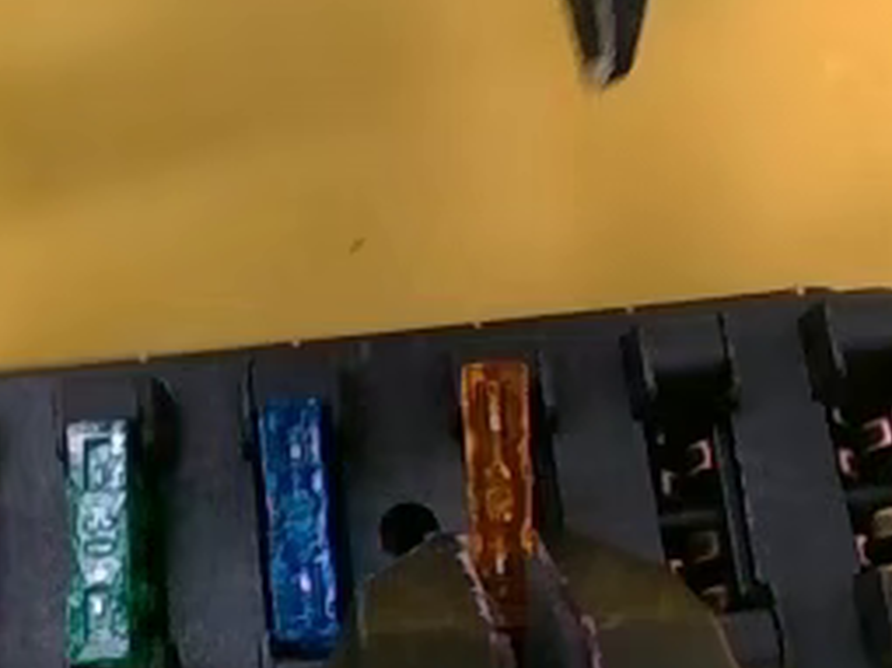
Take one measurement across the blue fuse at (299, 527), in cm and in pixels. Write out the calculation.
Physical size ~ 2.3 cm
Opposite edges: (291, 395), (307, 657)
Apparent size = sqrt((307 - 291)**2 + (657 - 395)**2) = 262 px
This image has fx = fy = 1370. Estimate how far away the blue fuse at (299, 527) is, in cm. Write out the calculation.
Depth = focal length * physical size / apparent size = 1370 * 2.3 / 262 = 12.0 cm
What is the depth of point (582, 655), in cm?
7.6
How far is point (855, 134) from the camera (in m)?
0.148
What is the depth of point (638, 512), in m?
0.120
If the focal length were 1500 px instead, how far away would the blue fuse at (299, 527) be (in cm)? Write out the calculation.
Depth = focal length * physical size / apparent size = 1500 * 2.3 / 262 = 13.2 cm
